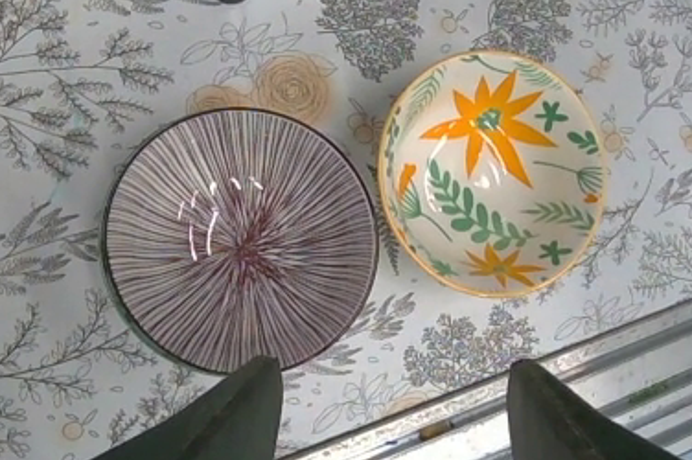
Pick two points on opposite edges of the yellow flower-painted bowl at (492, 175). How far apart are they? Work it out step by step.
Real size ≈ 12.0 cm
Edge pixels: (408, 89), (577, 258)
Size in the image = √((577 − 408)² + (258 − 89)²) = 239 px
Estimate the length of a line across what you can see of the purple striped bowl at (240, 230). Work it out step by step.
Real size ≈ 11.2 cm
Edge pixels: (103, 241), (376, 241)
Size in the image = 376 − 103 = 273 px
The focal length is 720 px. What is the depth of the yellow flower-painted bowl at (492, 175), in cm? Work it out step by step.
Distance from the camera = focal length × real size / size in the image = 720 × 12.0 / 239 = 36.2 cm
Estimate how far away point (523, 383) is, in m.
0.136
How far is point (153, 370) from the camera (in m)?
0.355
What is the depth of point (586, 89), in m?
0.429
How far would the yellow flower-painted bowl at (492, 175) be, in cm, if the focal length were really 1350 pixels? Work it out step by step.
Distance from the camera = focal length × real size / size in the image = 1350 × 12.0 / 239 = 67.8 cm
